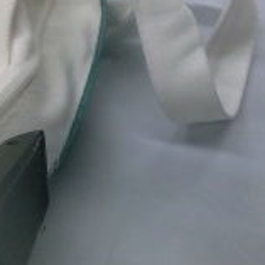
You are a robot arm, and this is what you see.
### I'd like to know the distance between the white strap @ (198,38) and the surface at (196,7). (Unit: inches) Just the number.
2.6

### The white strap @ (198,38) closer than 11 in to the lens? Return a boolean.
True

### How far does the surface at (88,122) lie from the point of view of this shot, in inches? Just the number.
7.1

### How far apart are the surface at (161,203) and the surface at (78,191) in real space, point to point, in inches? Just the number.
1.5

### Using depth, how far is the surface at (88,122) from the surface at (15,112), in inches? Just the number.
2.6

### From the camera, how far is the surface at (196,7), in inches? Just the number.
8.0

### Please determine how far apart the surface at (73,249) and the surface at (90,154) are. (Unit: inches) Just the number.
1.7

